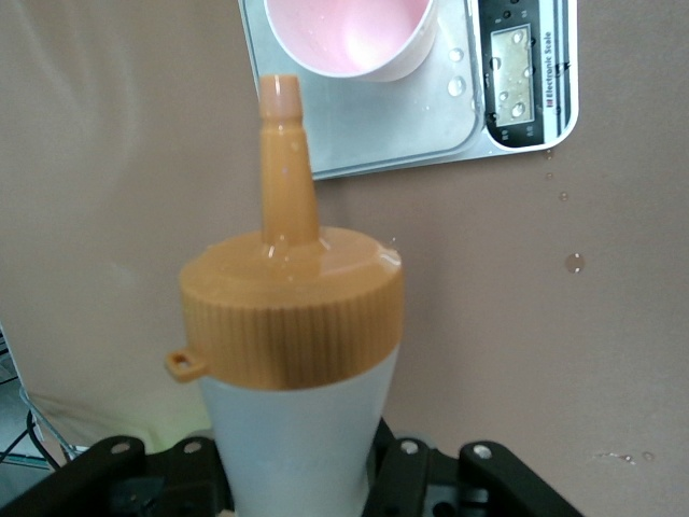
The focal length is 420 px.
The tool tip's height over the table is 7in.
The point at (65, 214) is 0in above the table.
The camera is 12in above the table.
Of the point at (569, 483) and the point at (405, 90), the point at (569, 483) is lower.
